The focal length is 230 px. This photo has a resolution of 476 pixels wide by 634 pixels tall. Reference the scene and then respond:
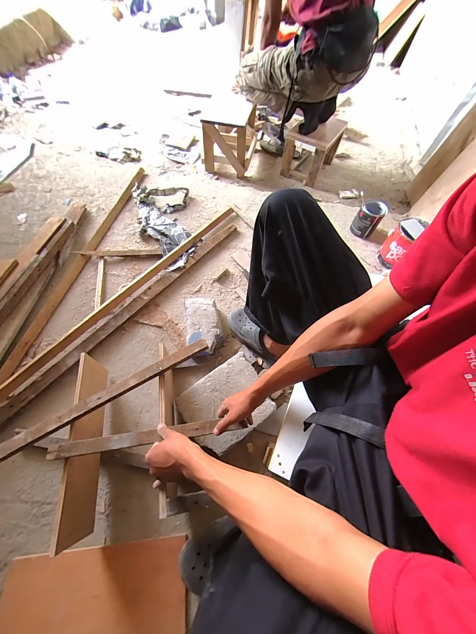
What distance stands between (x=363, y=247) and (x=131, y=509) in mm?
1309

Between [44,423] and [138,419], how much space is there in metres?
0.240

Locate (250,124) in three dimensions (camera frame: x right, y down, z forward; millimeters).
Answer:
(77, -1166, 1377)

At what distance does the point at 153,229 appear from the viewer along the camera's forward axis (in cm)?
100.5

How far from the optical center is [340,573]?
20.7 cm

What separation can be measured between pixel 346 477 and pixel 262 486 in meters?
0.113

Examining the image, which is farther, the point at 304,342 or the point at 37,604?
the point at 37,604

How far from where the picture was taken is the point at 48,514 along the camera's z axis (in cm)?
58.3

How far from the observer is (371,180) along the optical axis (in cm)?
145.8

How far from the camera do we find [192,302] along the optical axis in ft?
2.638

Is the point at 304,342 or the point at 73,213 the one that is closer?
the point at 304,342

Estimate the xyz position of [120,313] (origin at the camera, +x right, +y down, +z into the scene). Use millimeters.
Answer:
(-425, -13, 820)

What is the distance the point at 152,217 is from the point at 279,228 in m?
0.837

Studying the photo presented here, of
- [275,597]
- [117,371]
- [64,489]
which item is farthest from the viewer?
[117,371]

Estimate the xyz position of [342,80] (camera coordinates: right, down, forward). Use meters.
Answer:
(0.457, -1.042, 1.000)

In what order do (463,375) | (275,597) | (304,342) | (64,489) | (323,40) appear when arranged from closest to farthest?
(463,375)
(275,597)
(304,342)
(64,489)
(323,40)

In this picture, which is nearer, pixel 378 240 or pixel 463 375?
pixel 463 375

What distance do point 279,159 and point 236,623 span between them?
72.78 inches

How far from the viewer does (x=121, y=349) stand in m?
0.785

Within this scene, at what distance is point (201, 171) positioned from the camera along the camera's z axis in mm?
1298

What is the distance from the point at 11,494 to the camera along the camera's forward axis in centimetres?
59.6

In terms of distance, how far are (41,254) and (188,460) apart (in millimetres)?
959

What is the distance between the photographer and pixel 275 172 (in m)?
1.390
